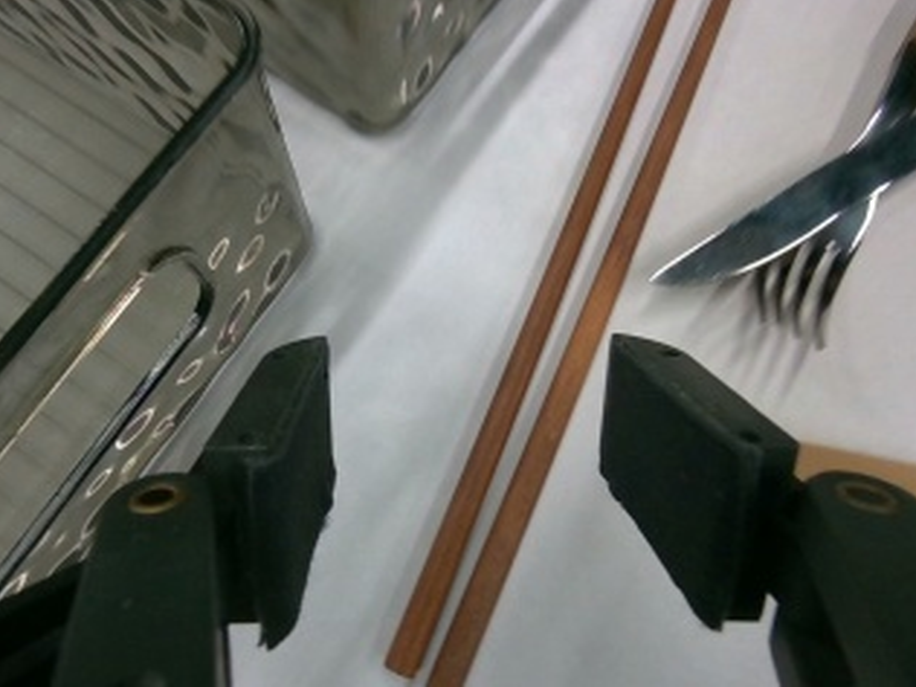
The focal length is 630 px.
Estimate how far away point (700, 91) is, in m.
0.185
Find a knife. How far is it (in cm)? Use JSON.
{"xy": [853, 178], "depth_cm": 16.9}
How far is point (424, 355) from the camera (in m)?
0.166
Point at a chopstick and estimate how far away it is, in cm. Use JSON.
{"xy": [410, 644], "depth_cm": 14.8}
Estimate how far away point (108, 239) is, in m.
0.091
